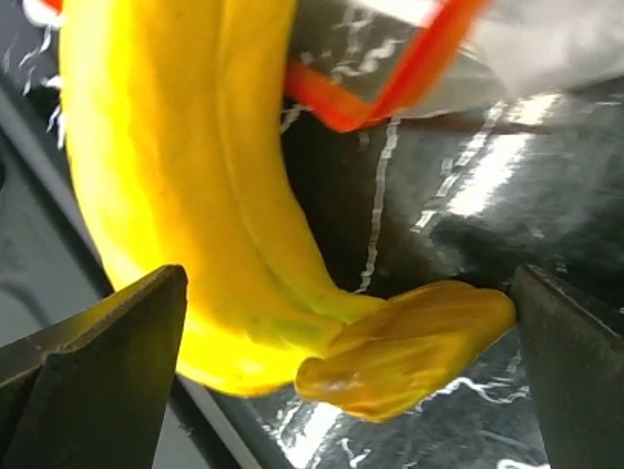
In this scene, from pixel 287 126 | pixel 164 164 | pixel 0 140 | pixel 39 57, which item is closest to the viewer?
pixel 164 164

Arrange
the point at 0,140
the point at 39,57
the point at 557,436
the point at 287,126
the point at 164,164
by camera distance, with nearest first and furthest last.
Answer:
the point at 557,436, the point at 164,164, the point at 287,126, the point at 39,57, the point at 0,140

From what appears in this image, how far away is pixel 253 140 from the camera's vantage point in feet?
0.575

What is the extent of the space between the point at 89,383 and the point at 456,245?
0.109 metres

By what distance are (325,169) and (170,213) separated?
0.199ft

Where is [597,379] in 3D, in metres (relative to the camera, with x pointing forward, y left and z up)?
(0.096, -0.047, -0.024)

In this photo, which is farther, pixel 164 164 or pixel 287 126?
pixel 287 126

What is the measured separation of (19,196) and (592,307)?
1.098 feet

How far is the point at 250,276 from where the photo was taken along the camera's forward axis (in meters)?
0.166

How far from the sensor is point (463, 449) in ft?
0.589

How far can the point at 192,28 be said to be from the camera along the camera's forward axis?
153 millimetres

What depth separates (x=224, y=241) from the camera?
0.167 meters

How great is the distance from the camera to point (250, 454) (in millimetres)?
251

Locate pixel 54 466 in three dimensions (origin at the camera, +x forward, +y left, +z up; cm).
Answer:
(8.9, 3.7, -3.3)

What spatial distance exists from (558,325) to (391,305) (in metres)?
0.048

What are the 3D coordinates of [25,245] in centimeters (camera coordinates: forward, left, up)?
(35.6, 16.4, -0.6)

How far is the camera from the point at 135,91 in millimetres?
154

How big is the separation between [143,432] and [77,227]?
0.225 meters

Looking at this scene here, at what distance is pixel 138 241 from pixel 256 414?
4.05 inches

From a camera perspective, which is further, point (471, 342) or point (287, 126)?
point (287, 126)

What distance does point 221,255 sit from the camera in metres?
0.166

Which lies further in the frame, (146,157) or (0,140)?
(0,140)

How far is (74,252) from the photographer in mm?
324
